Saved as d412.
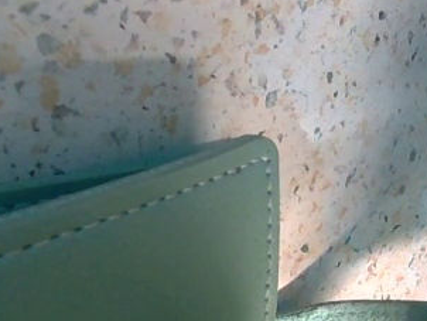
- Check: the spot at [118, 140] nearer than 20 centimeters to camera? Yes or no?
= Yes.
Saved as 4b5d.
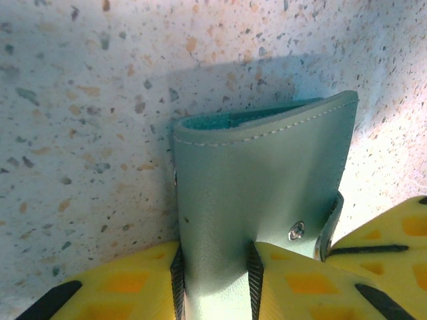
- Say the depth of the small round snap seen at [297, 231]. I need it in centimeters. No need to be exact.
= 11
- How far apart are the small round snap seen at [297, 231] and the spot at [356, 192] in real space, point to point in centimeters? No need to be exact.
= 8
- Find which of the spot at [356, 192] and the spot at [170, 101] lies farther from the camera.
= spot at [356, 192]
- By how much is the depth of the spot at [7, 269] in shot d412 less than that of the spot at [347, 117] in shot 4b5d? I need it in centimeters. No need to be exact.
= 3
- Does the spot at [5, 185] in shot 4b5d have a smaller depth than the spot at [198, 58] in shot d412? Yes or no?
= Yes.
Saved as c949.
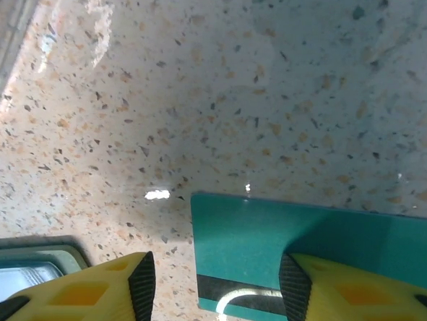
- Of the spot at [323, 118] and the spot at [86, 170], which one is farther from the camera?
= spot at [86, 170]
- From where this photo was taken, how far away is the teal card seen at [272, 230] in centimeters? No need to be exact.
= 9
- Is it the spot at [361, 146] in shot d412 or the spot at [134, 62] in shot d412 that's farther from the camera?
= spot at [361, 146] in shot d412
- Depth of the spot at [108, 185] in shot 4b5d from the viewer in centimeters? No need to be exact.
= 7
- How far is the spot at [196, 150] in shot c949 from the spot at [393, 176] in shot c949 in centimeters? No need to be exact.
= 5
